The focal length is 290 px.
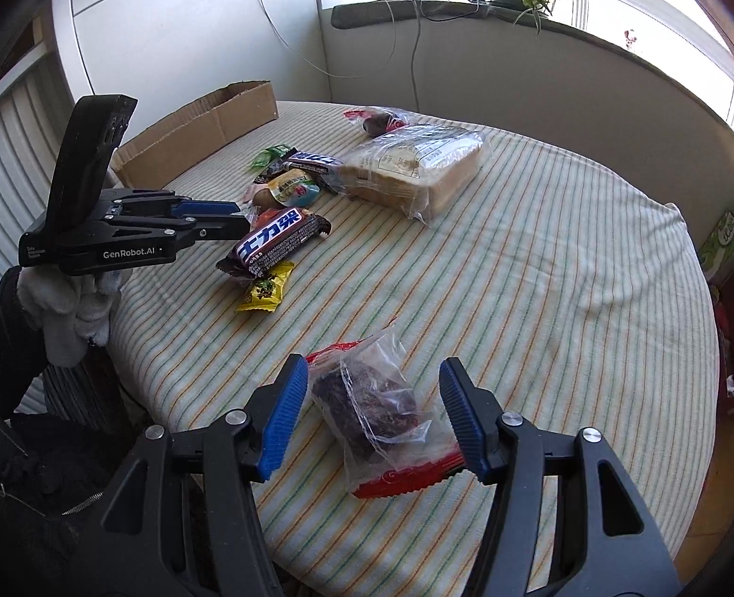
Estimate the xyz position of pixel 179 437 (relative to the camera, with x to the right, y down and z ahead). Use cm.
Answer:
(-5.7, 4.3, 6.7)

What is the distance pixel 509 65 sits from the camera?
1.319 ft

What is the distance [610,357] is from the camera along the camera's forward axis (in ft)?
0.40

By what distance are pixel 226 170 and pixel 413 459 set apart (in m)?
0.33

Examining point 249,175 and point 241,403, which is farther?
point 249,175

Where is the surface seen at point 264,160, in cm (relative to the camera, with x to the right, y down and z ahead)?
(-11.2, -14.9, 27.5)

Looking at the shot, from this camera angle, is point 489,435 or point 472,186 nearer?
point 489,435

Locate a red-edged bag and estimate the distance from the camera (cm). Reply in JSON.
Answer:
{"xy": [379, 415], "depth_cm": 10.3}

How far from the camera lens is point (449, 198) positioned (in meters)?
0.20

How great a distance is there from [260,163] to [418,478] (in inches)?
12.20

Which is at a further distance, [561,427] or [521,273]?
[521,273]

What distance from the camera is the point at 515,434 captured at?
66 mm

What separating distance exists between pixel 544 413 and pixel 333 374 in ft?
0.34

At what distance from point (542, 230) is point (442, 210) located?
79 mm

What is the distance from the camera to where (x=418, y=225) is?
0.20 metres

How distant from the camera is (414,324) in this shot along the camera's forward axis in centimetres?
15.1

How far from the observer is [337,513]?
10.1 cm

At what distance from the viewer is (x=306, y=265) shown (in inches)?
7.25
